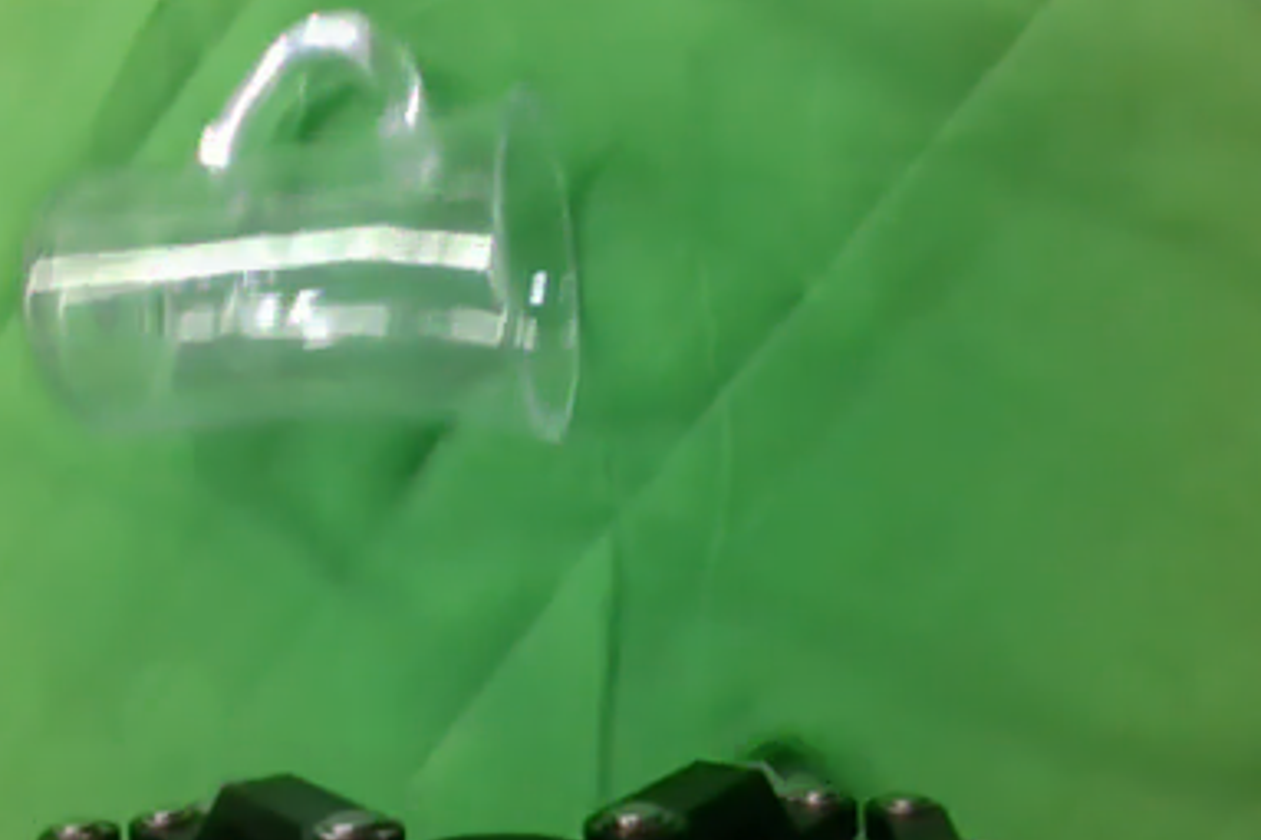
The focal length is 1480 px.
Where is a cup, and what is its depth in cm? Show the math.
Position in the image: (235, 271)
Edges: (43, 215), (566, 230)
Apparent span = √((566 - 43)² + (230 - 215)²) = 523 px
Actual span ≈ 15.2 cm
Depth = focal length × actual span / apparent span = 1480 × 15.2 / 523 = 43.0 cm
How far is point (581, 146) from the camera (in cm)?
42.3
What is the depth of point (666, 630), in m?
0.43
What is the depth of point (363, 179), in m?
0.41
